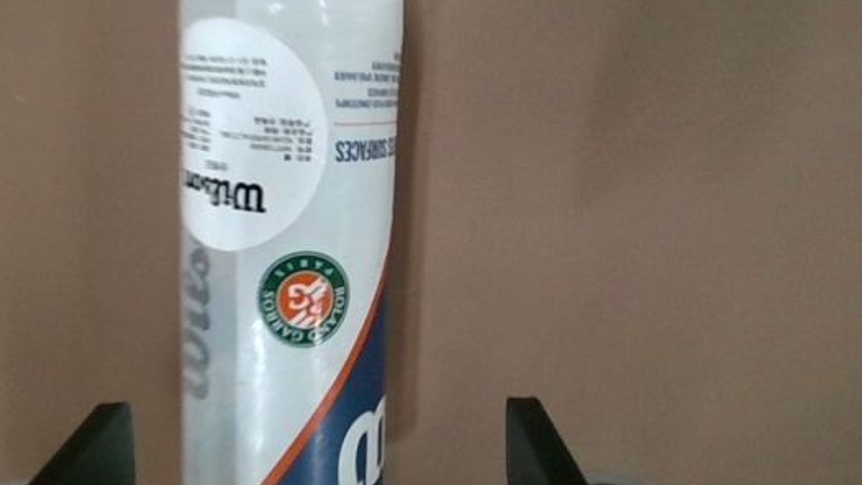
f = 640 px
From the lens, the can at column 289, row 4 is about 18 centimeters away.
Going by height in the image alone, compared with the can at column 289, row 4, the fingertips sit lower.
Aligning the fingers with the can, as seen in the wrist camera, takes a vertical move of 11 centimeters up.
